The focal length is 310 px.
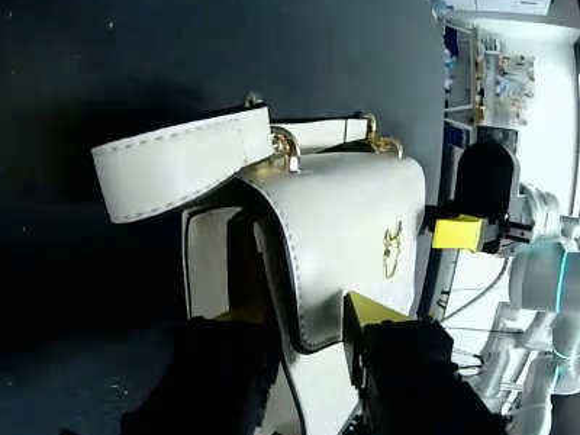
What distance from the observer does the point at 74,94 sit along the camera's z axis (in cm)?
7.0

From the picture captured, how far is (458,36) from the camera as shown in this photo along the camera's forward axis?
134.94 inches

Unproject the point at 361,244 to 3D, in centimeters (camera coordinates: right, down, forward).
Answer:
(3.2, 1.2, 13.5)

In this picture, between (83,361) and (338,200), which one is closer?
(83,361)

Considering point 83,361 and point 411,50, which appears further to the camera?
point 411,50

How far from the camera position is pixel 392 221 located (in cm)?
16.8

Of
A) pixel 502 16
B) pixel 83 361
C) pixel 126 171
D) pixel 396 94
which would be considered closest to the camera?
pixel 126 171

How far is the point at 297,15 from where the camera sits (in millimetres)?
146

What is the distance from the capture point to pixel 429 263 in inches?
41.33

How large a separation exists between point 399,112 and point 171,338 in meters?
0.32

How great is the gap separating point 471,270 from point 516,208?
4485mm

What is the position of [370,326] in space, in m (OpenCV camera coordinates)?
(0.023, 0.033, 0.085)

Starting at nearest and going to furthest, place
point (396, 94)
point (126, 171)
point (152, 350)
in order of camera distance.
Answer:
point (126, 171), point (152, 350), point (396, 94)

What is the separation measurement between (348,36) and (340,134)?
8.0 centimetres

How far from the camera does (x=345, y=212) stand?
125mm

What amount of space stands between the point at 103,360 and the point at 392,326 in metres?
0.10

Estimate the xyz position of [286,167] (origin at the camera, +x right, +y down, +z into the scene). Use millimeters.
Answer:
(-1, -19, 118)

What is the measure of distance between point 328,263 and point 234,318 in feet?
0.13

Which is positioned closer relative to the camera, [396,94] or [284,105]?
[284,105]

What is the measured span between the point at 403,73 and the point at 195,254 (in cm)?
33.4

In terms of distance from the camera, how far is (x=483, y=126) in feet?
11.91

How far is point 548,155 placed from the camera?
330.6cm

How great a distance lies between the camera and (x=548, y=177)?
11.010 ft
